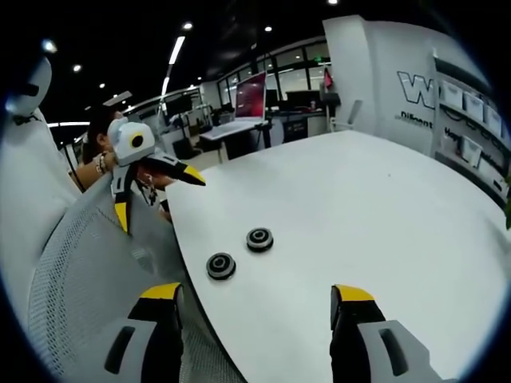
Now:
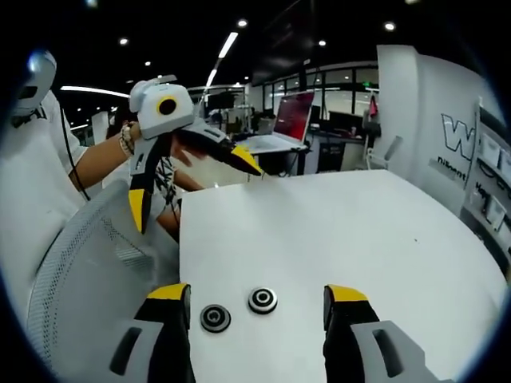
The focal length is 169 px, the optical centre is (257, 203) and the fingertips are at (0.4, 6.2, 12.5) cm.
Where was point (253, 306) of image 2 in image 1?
[251, 245]
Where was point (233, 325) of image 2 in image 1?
[238, 269]
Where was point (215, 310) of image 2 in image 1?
[220, 257]
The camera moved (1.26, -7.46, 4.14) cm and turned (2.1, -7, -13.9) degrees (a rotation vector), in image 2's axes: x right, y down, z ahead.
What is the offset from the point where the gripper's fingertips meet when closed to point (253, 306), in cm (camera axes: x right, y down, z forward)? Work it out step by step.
Match in image 1: (251, 245)
Lens distortion: too large to triangulate
Estimated depth ≈ 21.2 cm
Right of the camera ≈ -0.6 cm
Down from the camera ≈ 14.9 cm
Offset = (right, down, depth) - fingertips = (-0.6, 14.9, 21.2) - (0.4, 6.2, 12.5) = (-1.0, 8.7, 8.7) cm
Between the fingers? no
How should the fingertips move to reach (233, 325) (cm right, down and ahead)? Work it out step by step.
Match in image 1: (238, 269)
Lens distortion: too large to triangulate
Estimated depth ≈ 19.7 cm
Right of the camera ≈ -3.5 cm
Down from the camera ≈ 17.6 cm
Offset = (right, down, depth) - fingertips = (-3.5, 17.6, 19.7) - (0.4, 6.2, 12.5) = (-3.9, 11.4, 7.2) cm
Between the fingers? no
